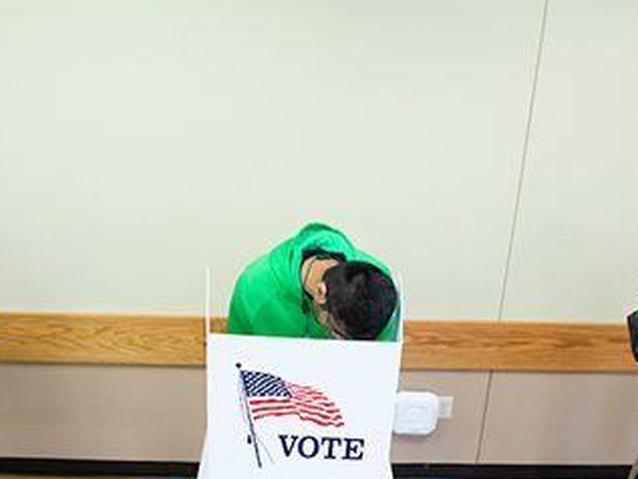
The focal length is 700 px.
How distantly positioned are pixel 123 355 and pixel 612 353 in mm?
1816

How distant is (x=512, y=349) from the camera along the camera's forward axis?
2571mm

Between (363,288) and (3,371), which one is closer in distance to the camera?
(363,288)

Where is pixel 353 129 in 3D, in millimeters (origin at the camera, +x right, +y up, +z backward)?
(107, 349, -2353)

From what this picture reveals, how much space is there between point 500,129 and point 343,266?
47.0 inches

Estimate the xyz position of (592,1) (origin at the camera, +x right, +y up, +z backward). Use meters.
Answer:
(0.85, 0.73, -2.31)

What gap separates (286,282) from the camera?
1.62m

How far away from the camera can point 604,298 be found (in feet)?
8.42

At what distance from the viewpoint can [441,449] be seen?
2714 millimetres

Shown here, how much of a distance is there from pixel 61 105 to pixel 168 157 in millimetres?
373

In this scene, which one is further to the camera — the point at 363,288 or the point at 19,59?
the point at 19,59

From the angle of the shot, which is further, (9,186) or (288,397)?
(9,186)

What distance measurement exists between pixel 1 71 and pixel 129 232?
2.09 feet

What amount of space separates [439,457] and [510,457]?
0.28m

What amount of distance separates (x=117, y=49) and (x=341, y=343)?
58.3 inches

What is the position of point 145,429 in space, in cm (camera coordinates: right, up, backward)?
(-68, -75, -263)

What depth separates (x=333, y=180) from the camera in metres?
2.38

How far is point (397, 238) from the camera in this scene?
244 centimetres

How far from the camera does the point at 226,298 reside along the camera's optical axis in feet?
8.15

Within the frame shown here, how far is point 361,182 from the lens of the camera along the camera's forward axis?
239 centimetres

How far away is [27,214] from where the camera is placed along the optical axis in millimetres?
2362
